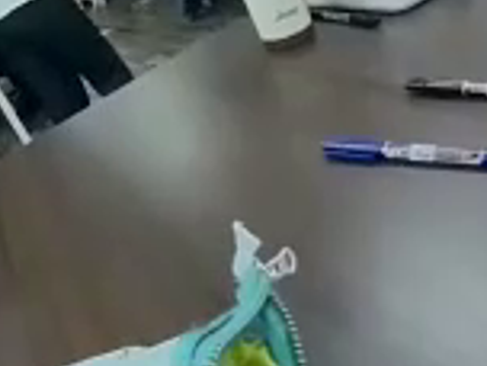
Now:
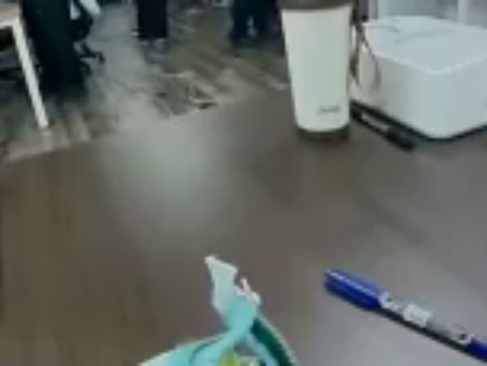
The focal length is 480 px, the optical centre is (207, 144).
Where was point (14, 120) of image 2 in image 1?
[1, 151]
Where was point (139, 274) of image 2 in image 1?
[142, 209]
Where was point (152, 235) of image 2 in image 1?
[146, 175]
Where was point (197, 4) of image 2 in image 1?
out of view
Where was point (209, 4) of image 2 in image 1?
out of view
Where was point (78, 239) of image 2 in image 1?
[76, 200]
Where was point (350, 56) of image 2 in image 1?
out of view
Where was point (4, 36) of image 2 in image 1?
out of view
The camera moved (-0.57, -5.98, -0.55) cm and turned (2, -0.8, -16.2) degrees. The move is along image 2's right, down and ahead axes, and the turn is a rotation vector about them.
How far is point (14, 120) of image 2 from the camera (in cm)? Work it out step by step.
Match in image 1: (1, 151)
Lens distortion: too large to triangulate
Depth by eye ≈ 317.0 cm
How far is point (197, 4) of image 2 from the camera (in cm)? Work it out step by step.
Match in image 1: out of view, so can't triangulate
Depth by eye ≈ 548.4 cm
